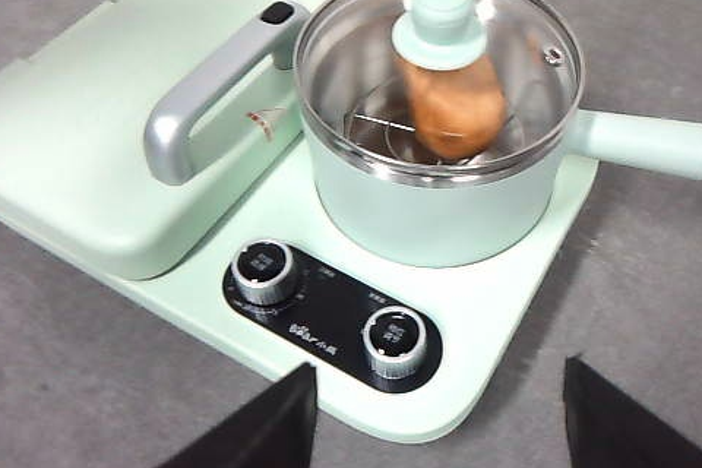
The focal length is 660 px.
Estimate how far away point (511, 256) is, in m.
0.395
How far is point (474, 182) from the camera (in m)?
0.324
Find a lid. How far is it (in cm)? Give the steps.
Position in the image: (442, 73)
Edge pixels: (297, 77), (582, 77)
Size in the image = 582 - 297 = 285 px
Real size ≈ 15.2 cm
Depth = focal length * real size / size in the image = 660 * 15.2 / 285 = 35.2 cm
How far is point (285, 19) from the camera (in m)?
0.403
